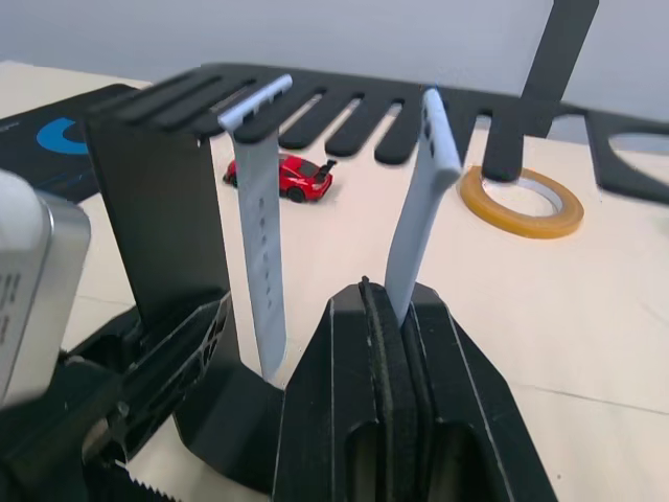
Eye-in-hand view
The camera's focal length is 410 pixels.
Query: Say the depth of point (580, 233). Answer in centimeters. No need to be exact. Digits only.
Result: 37
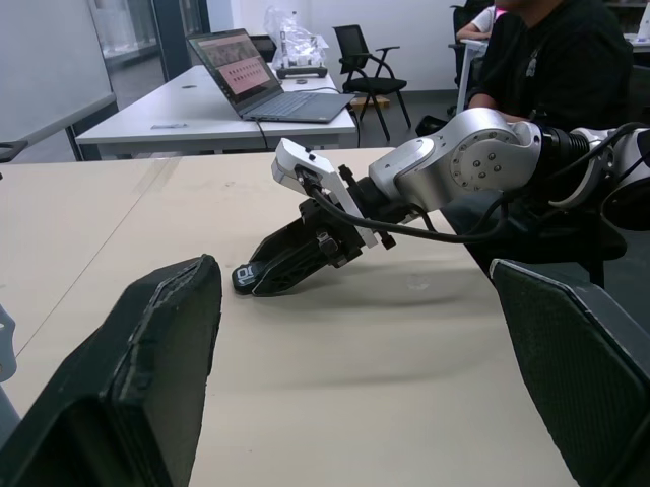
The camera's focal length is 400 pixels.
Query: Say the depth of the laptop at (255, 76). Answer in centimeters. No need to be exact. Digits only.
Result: 115
